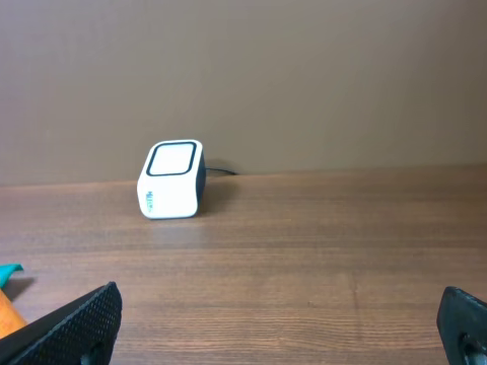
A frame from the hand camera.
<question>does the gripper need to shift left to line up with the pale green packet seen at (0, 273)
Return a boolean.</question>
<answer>true</answer>
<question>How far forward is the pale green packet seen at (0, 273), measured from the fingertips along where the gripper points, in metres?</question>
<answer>0.223 metres</answer>
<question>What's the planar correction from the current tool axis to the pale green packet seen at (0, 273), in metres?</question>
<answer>left by 0.323 metres and down by 0.181 metres</answer>
